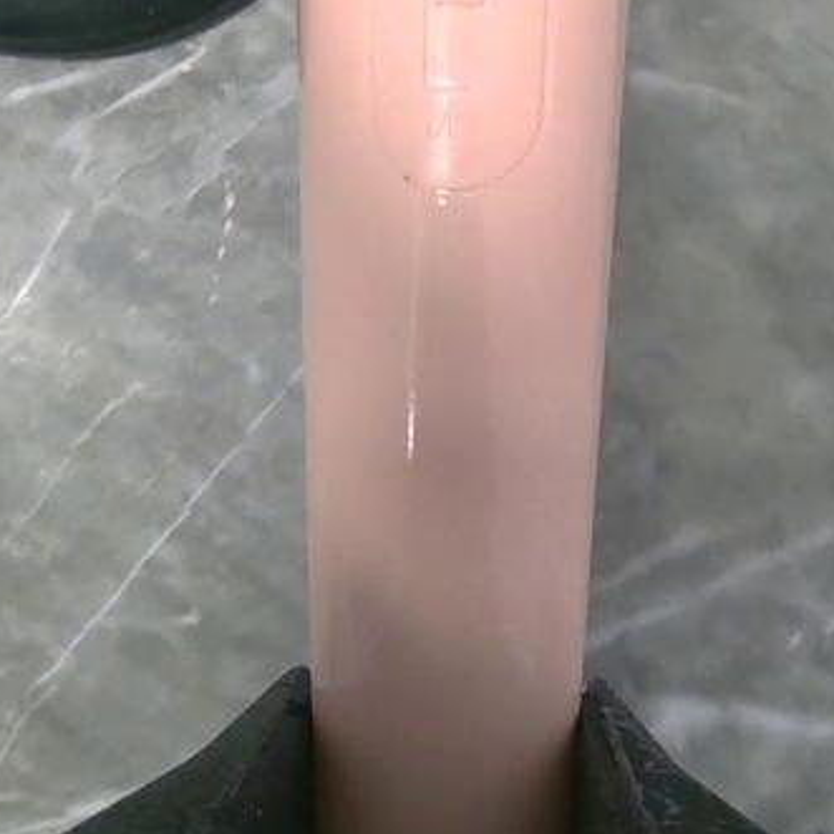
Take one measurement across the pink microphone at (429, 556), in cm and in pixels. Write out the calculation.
Real size ≈ 3.0 cm
Edges: (308, 556), (588, 556)
Apparent size = 588 - 308 = 280 px
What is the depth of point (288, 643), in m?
0.228
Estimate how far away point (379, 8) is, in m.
0.093
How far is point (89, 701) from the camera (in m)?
0.230
